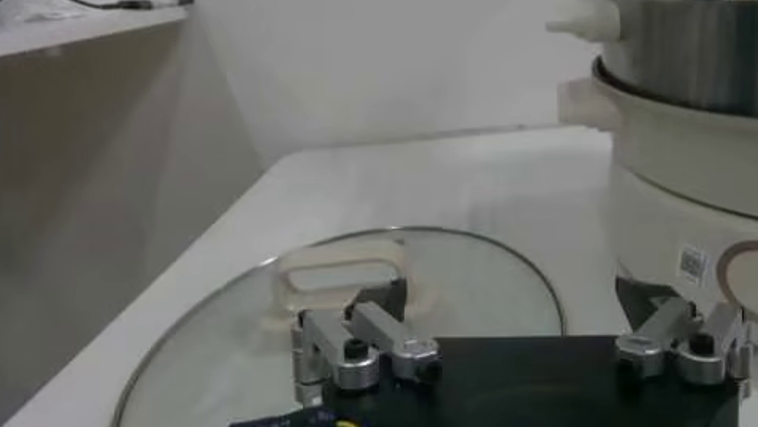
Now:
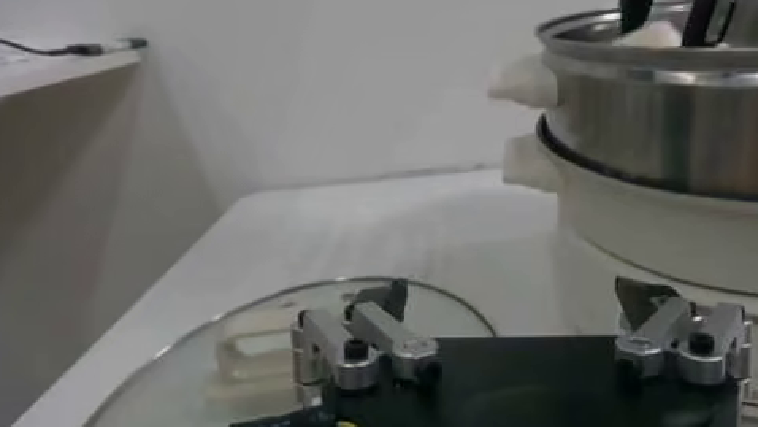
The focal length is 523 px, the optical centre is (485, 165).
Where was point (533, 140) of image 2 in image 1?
[589, 79]
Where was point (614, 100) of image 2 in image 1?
[686, 24]
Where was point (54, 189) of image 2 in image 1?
[107, 146]
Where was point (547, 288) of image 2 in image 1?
[597, 239]
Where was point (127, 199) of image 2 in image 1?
[175, 156]
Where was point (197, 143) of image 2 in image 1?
[241, 101]
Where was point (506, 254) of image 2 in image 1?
[553, 208]
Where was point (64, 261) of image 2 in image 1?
[116, 216]
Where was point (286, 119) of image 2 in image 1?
[328, 77]
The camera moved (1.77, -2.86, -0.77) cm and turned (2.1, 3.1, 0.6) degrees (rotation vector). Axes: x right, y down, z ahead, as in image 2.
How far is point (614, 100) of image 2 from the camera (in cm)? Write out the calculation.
Match in image 1: (686, 24)
Lens distortion: small
With the camera's turn undone = (686, 24) rotated by (-2.1, -3.1, -0.6) degrees = (651, 45)
Parallax in y = 45 - 100 = -55 px
Pixels from centre = 45 - 165 = -120 px
Depth = (focal length × move down - pixels from centre × move ahead) / parallax = (523 × (-2.86) - (-120) × (-0.77)) / (-55) = (-1495.78 - 92.4) / (-55) = -1588.18 / (-55) = 28.9 cm
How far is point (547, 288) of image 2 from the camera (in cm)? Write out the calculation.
Match in image 1: (597, 239)
Lens distortion: small
With the camera's turn undone = (597, 239) rotated by (-2.1, -3.1, -0.6) degrees = (569, 257)
Parallax in y = 257 - 288 = -31 px
Pixels from centre = 257 - 165 = 92 px
Depth = (focal length × move down - pixels from centre × move ahead) / parallax = (523 × (-2.86) - 92 × (-0.77)) / (-31) = (-1495.78 - (-70.84)) / (-31) = -1424.94 / (-31) = 46.0 cm
